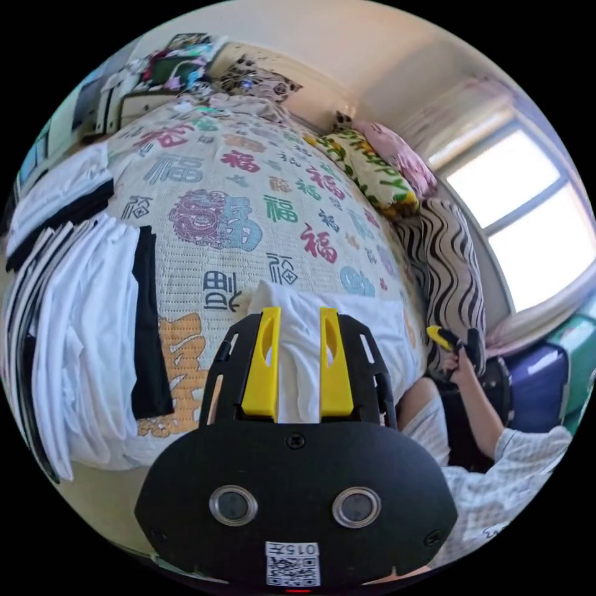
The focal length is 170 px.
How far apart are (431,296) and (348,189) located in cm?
67.3

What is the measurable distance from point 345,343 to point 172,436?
232 millimetres

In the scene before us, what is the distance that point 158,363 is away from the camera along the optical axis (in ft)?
0.504

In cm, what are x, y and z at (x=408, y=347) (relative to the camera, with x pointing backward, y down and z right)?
(-51.4, 14.3, 36.8)

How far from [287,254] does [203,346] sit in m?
0.238

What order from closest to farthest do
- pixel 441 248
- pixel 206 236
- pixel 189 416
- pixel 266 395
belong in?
pixel 266 395
pixel 189 416
pixel 206 236
pixel 441 248

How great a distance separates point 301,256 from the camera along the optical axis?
371 millimetres

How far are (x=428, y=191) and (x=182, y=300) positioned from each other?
61.27 inches

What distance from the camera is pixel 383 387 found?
0.223ft

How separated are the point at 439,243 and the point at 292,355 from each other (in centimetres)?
89.0

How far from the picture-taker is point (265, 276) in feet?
0.991

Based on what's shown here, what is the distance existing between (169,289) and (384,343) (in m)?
0.489

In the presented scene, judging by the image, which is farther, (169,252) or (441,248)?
(441,248)

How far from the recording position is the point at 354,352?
0.274 ft

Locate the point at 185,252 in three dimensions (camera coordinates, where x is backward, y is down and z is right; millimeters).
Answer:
(-235, -84, -183)

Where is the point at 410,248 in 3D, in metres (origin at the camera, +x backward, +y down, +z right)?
(-0.916, -0.346, 0.676)

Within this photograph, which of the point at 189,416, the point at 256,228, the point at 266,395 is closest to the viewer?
the point at 266,395

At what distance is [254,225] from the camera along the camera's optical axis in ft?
1.072

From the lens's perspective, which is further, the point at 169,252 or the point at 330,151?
the point at 330,151

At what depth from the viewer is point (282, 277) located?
322mm

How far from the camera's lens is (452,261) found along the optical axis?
616 mm

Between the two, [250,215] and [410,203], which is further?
[410,203]

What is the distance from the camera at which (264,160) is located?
453 mm
